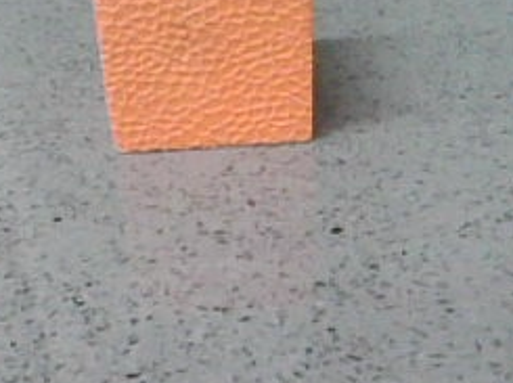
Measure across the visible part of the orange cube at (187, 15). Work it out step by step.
Actual size ≈ 6.0 cm
Edges: (96, 21), (315, 7)
Size in the image = √((315 - 96)² + (21 - 7)²) = 219 px
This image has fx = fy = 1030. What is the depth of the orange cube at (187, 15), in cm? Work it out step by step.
Distance = focal length · actual size / size in the image = 1030 · 6.0 / 219 = 28.2 cm
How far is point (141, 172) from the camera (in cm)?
29.7
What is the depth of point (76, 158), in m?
0.307
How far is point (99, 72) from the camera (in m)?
0.359
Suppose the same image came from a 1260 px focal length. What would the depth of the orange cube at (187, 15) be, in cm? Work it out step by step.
Distance = focal length · actual size / size in the image = 1260 · 6.0 / 219 = 34.5 cm
